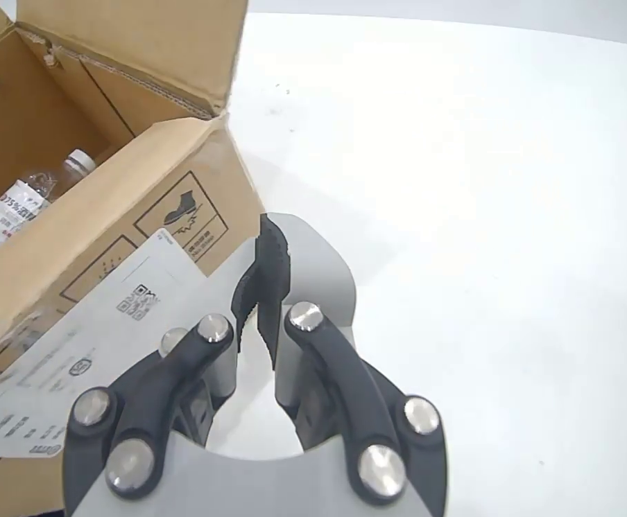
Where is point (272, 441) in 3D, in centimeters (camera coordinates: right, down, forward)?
(-2.9, 12.4, 22.6)

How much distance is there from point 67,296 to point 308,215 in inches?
8.25

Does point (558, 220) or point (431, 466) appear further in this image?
point (558, 220)

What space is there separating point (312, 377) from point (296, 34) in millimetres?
475

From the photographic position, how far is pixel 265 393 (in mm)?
240

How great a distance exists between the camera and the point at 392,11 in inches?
56.44

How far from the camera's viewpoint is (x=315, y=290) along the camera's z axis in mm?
93

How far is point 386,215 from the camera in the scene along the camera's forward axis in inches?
11.41

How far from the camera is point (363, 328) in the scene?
25.2 centimetres

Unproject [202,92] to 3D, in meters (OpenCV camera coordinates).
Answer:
(-0.050, -0.074, 0.139)

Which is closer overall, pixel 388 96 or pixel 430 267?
pixel 430 267

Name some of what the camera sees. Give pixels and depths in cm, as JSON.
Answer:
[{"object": "white label", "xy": [62, 351], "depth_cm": 12.9}]

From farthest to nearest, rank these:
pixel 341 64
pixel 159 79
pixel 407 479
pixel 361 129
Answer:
pixel 341 64 → pixel 361 129 → pixel 159 79 → pixel 407 479

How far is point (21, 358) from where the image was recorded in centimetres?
11.5

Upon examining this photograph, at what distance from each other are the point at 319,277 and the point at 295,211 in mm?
215

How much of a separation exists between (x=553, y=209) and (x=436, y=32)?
0.830 feet

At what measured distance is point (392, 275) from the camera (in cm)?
26.7

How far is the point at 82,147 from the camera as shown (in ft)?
1.118
